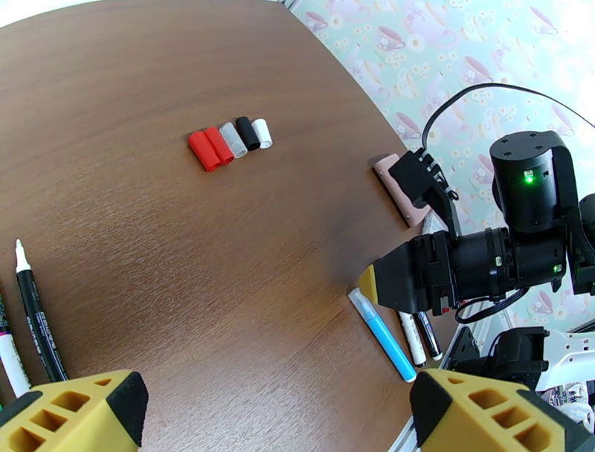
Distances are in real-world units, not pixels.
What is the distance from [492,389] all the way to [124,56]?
40.8 centimetres

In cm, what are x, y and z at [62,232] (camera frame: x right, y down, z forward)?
(-16.7, -0.3, 19.1)

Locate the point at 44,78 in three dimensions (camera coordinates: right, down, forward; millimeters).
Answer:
(-250, -164, 215)

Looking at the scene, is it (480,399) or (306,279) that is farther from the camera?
(306,279)

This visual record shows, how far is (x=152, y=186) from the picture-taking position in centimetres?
24.7

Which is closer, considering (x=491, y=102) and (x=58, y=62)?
(x=58, y=62)

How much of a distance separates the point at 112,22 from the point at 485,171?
0.665 metres

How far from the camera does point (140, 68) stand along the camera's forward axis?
0.284 meters

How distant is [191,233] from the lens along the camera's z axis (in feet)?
0.822

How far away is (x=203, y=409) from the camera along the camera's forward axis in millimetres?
199

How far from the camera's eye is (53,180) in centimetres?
19.9

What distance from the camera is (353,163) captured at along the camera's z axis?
16.01 inches

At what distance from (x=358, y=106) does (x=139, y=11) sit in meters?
0.387

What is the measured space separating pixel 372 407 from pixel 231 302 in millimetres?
183

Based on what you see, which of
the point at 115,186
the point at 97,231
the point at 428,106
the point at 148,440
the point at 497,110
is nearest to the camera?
the point at 148,440

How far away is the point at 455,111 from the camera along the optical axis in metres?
0.490

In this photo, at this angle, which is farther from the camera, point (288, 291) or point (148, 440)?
point (288, 291)

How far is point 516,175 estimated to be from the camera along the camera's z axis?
6.35 inches

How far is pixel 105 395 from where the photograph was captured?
6.4 cm

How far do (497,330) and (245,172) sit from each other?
0.554m

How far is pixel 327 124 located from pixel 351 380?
1.060 ft

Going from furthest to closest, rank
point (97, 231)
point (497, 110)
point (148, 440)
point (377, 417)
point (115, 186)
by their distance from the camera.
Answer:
point (497, 110) → point (377, 417) → point (115, 186) → point (97, 231) → point (148, 440)

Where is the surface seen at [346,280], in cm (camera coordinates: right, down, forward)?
(6.5, 4.6, 31.9)
